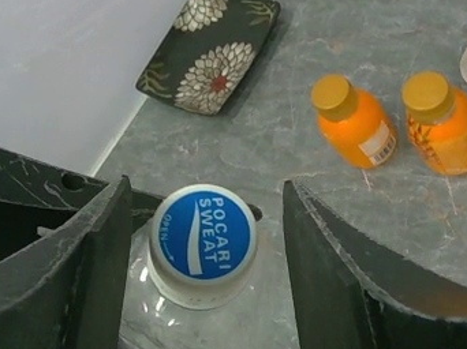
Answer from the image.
Query: Can I get the width of the orange bottle located at <355, 123>? Answer in a sentence.
Result: The breadth of the orange bottle located at <355, 123> is about 6.1 centimeters.
Query: Which is further off, the cap located at <204, 229> or the orange bottle located at <355, 123>? Answer in a sentence.
Result: Measured from the camera, the farther of the cap located at <204, 229> and the orange bottle located at <355, 123> is the orange bottle.
Query: Distance of the orange bottle located at <355, 123> relative to the cap located at <204, 229>? Answer in a sentence.
Result: The orange bottle located at <355, 123> lies at a distance from the cap located at <204, 229> of about 39.2 centimeters.
